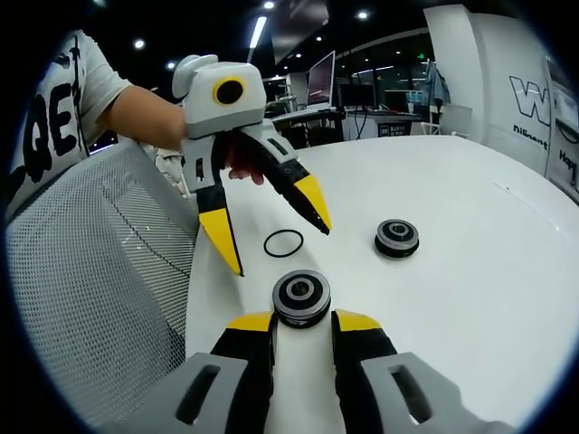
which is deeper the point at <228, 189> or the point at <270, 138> point at <228, 189>
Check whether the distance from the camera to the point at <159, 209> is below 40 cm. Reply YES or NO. YES.
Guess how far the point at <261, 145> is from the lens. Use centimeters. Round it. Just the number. 16
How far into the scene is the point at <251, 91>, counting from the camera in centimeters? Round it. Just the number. 13
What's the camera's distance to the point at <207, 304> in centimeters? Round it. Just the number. 15
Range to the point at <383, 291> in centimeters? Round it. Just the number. 13
